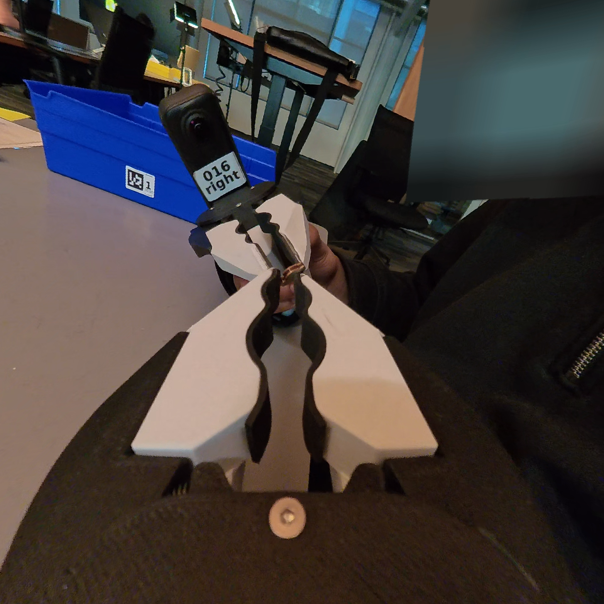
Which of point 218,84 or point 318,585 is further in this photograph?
point 218,84

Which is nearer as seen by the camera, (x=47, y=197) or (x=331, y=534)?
(x=331, y=534)

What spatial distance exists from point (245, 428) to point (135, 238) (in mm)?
351

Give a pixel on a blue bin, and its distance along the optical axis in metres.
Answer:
(90, 136), 0.389 metres

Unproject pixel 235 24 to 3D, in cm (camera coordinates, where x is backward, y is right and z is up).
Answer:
(-411.5, -88.4, 363.4)

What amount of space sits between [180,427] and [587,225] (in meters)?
0.260

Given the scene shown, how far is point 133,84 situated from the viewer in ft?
6.954

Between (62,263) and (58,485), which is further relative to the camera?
(62,263)

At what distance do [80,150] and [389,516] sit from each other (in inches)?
20.48

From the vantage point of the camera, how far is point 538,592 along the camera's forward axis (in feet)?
0.142

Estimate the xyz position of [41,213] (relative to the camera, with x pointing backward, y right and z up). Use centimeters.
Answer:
(-32.9, -28.2, 9.5)

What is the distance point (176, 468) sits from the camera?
6.0 cm

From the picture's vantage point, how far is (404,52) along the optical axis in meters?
4.958

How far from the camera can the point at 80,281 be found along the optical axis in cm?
26.4

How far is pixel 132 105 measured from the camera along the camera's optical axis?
54.7 cm

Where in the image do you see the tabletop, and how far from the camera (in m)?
[43,296], 0.236 m

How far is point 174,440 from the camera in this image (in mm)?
64

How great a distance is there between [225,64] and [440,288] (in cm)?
191.1

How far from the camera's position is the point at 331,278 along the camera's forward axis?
1.058ft
